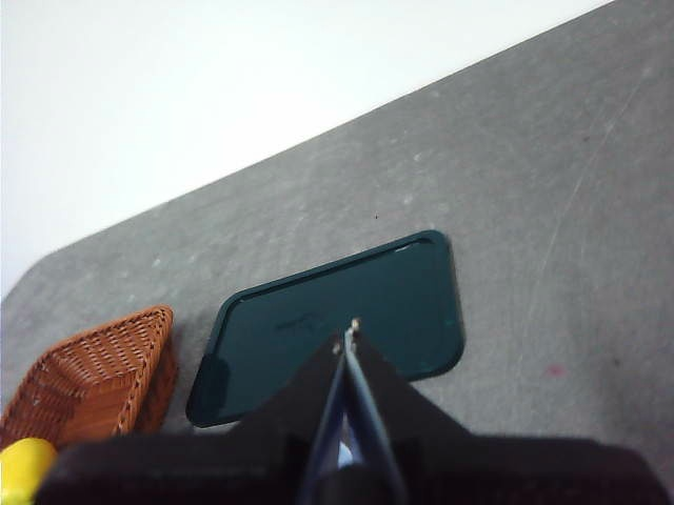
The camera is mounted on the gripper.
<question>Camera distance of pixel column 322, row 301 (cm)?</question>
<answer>46.9 cm</answer>
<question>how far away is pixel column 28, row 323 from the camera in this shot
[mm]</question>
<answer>792 mm</answer>
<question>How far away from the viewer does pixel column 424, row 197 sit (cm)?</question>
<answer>52.5 cm</answer>
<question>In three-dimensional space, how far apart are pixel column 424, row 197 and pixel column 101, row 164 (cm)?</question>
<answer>63.2 cm</answer>
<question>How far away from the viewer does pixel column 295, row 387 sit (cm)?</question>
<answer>9.5 cm</answer>
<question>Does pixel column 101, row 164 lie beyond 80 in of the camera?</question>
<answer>no</answer>
